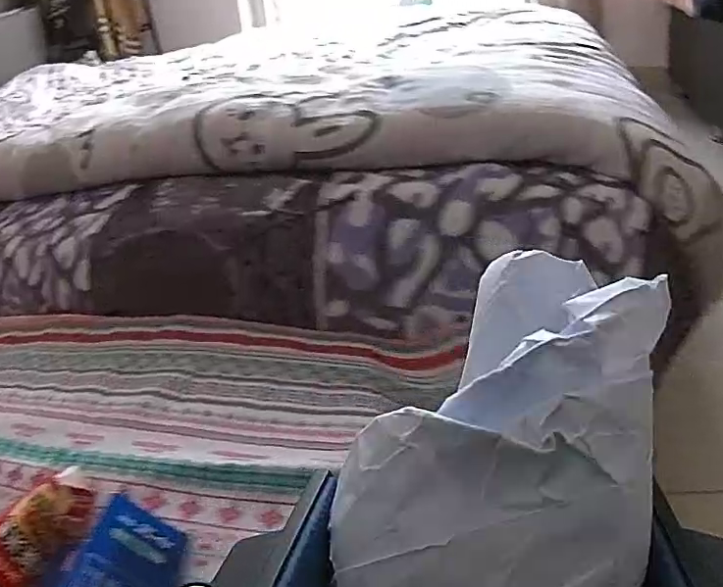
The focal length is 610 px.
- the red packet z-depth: 31.4 centimeters
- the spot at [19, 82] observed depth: 174.6 centimeters
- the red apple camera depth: Red apple not found
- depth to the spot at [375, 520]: 9.3 centimeters
